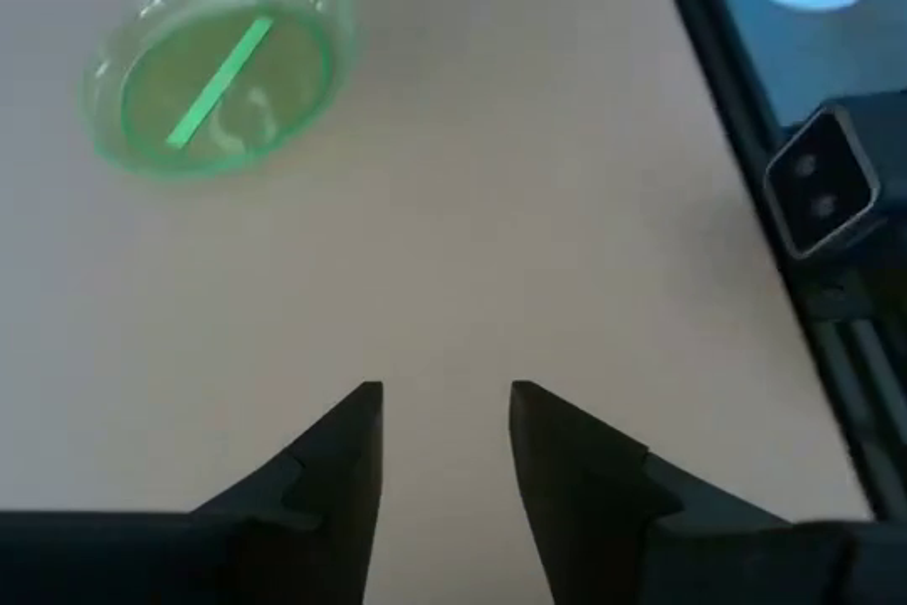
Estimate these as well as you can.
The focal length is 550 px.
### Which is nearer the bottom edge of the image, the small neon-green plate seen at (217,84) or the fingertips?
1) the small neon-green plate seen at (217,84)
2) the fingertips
2)

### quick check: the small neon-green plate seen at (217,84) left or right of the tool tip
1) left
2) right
1)

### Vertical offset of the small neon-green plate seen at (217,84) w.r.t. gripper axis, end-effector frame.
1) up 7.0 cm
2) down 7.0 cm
1)

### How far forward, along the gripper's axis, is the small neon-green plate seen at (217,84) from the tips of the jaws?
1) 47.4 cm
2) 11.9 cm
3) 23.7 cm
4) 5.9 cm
3)

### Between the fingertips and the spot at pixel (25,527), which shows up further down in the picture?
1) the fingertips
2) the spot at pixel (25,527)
2)

